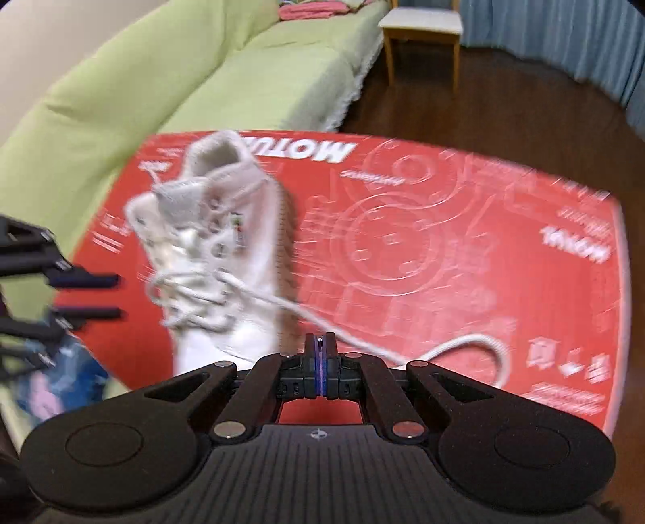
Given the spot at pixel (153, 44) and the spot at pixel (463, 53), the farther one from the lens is the spot at pixel (463, 53).
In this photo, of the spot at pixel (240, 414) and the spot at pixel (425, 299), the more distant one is the spot at pixel (425, 299).
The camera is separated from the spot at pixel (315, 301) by 27.2 cm.
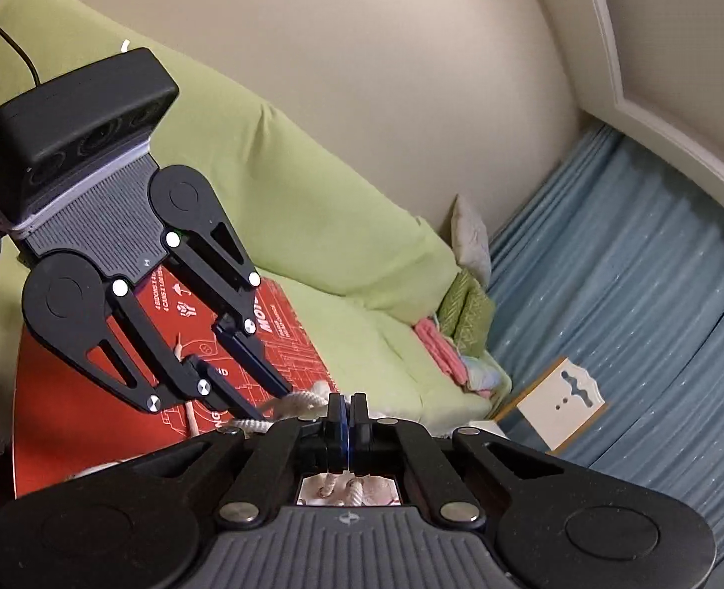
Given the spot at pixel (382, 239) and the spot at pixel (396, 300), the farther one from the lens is the spot at pixel (396, 300).
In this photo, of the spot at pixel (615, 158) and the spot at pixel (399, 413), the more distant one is the spot at pixel (615, 158).
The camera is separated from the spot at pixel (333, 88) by 129.3 cm.
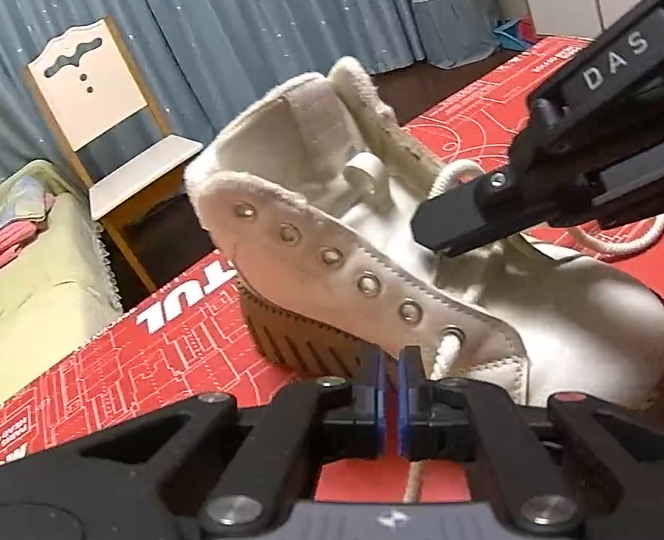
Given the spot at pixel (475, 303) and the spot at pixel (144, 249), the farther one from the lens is the spot at pixel (144, 249).
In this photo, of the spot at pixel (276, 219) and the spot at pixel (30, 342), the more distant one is the spot at pixel (30, 342).
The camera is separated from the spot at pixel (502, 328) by 17.1 cm.
